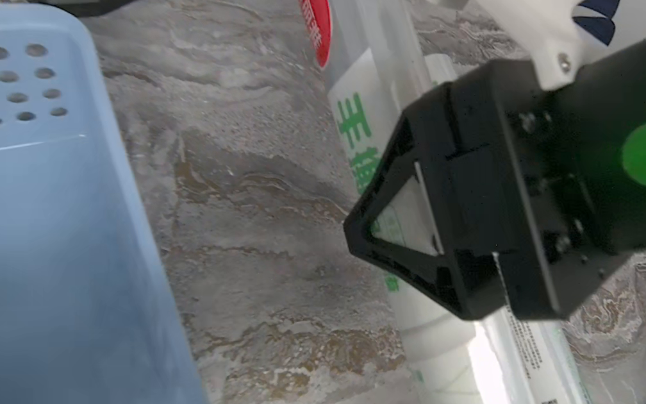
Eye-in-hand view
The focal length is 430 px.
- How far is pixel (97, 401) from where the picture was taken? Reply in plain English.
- 0.237 metres.
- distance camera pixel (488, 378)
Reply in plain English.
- 0.154 metres from the camera.
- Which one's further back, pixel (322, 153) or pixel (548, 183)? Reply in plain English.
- Pixel (322, 153) is farther.
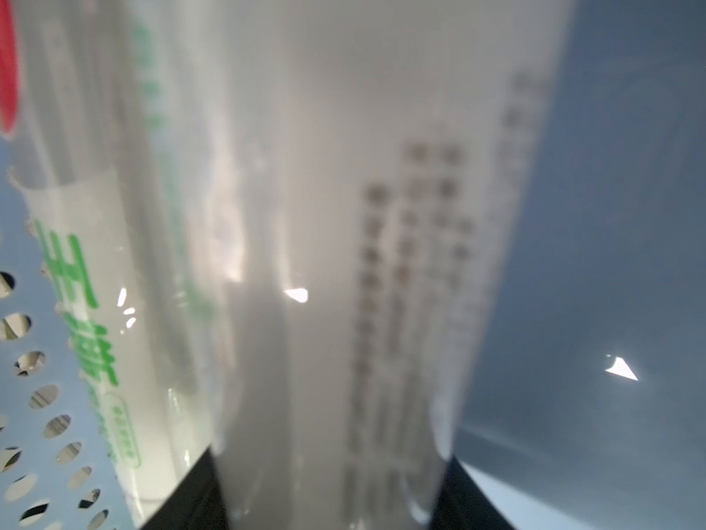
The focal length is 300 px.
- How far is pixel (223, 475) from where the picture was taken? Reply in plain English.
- 0.067 metres.
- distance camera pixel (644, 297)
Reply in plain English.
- 0.066 metres from the camera.
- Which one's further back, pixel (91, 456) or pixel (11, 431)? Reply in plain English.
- Pixel (91, 456) is farther.
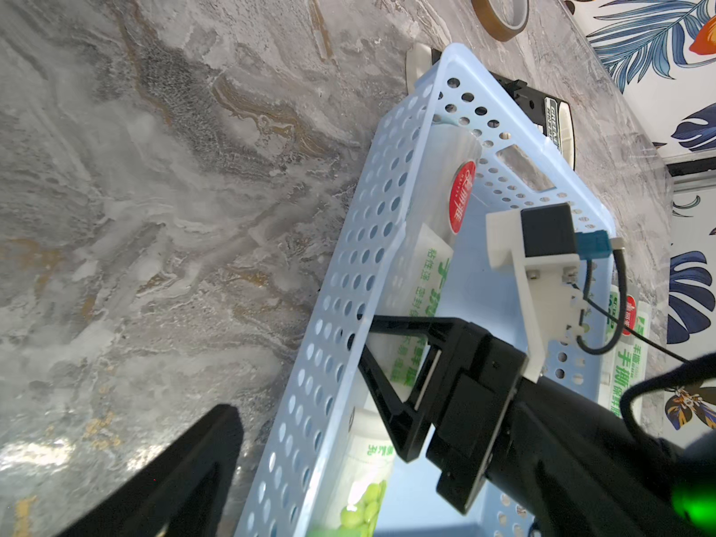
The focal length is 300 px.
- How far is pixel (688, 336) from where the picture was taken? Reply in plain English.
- 0.626 metres.
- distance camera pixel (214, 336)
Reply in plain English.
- 0.186 metres from the camera.
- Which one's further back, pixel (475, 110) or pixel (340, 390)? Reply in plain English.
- Pixel (475, 110) is farther.
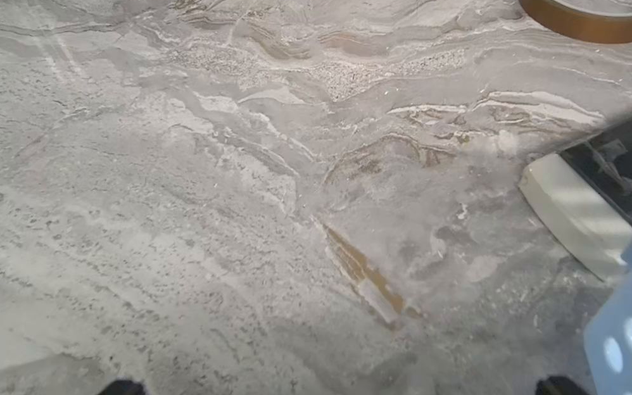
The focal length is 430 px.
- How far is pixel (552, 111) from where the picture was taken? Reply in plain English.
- 0.221 metres.
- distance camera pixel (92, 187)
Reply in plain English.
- 0.219 metres from the camera.
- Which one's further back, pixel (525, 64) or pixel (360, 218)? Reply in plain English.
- Pixel (525, 64) is farther.
